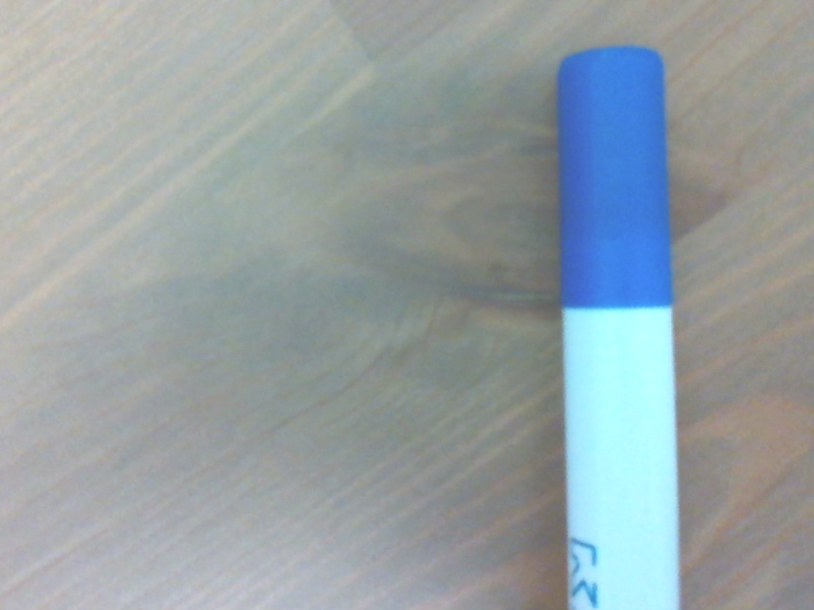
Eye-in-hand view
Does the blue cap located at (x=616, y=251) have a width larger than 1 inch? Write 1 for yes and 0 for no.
0

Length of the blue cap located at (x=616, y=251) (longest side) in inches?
1.4 inches

